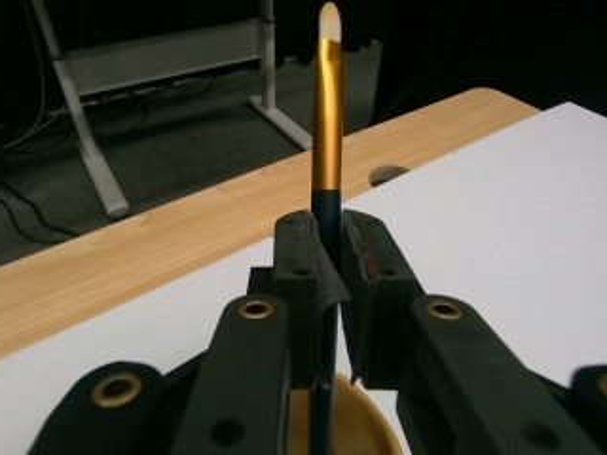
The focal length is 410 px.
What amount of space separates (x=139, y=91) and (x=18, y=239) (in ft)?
3.103

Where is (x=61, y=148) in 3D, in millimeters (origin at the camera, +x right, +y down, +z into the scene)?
(-975, -317, 1606)

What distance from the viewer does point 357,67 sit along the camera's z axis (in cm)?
218.9

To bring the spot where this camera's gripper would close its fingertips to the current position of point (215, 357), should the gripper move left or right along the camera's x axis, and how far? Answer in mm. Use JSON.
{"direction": "left", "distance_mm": 17}

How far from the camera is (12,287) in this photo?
0.286m

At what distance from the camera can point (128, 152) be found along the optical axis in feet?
5.178

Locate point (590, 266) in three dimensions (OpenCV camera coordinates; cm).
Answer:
(20.2, 2.7, 29.7)

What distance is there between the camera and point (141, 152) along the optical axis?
1581 millimetres

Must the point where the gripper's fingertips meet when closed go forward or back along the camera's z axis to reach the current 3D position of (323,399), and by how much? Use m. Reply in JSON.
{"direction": "back", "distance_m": 0.020}

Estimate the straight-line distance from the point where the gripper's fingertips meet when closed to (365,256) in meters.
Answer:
0.028

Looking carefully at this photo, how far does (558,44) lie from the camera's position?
82.0cm

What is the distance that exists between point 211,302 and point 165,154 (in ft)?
4.733

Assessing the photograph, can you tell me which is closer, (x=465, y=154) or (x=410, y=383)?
(x=410, y=383)

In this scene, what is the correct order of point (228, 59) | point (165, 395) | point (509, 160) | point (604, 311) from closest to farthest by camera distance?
point (165, 395), point (604, 311), point (509, 160), point (228, 59)

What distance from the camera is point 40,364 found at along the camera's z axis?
226mm

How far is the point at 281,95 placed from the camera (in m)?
1.933

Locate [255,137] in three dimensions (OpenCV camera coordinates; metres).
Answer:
(-0.201, -0.370, 1.687)

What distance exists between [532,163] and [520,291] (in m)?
0.157

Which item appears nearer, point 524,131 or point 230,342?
point 230,342

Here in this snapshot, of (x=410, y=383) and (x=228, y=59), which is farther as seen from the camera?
(x=228, y=59)

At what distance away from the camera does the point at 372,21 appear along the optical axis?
2.200 meters

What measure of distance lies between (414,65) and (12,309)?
1236 mm

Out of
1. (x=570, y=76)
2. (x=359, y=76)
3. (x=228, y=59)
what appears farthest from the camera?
(x=359, y=76)

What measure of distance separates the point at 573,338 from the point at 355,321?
0.760 ft

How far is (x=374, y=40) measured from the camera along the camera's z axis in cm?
234.9

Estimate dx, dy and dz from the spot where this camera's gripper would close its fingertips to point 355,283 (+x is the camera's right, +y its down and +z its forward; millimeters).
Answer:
(7, 4, -26)

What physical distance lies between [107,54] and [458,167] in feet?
4.506
